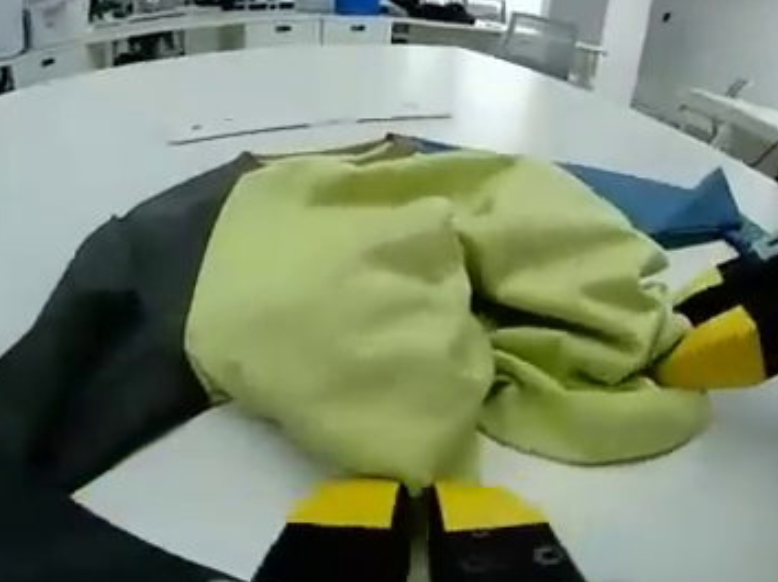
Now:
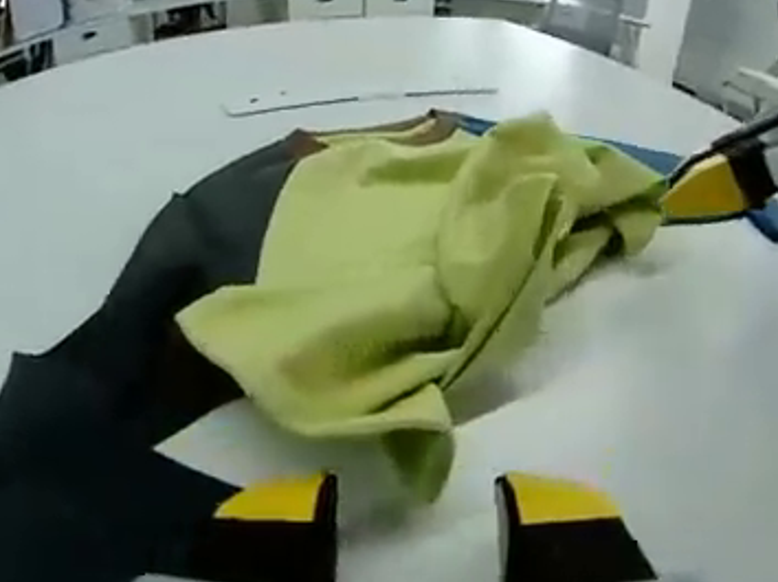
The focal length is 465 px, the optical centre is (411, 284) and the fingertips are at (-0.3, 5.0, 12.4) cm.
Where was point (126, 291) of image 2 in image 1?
[53, 315]
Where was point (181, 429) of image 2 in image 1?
[105, 470]
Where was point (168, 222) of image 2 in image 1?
[101, 245]
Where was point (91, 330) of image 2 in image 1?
[14, 356]
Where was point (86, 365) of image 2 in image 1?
[5, 395]
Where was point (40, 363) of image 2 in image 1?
out of view
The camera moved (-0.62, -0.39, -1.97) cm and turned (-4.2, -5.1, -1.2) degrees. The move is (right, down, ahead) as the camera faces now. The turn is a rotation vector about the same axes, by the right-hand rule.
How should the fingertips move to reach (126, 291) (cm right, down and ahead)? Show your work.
Same point in image 1: (53, 315)
Lens distortion: too large to triangulate
Depth ≈ 18.4 cm
Right of the camera ≈ -13.1 cm
Down from the camera ≈ 0.3 cm
From the fingertips = (right, down, depth) - fingertips = (-13.1, 0.3, 18.4) - (-0.3, 5.0, 12.4) = (-12.8, -4.7, 6.0) cm
Would the fingertips close on that exact spot? no
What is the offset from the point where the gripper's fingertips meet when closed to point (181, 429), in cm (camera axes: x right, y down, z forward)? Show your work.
Same point in image 1: (105, 470)
Lens distortion: too large to triangulate
Depth ≈ 14.4 cm
Right of the camera ≈ -8.1 cm
Down from the camera ≈ 5.1 cm
From the fingertips = (right, down, depth) - fingertips = (-8.1, 5.1, 14.4) - (-0.3, 5.0, 12.4) = (-7.8, 0.1, 2.0) cm
Would the fingertips close on that exact spot? no
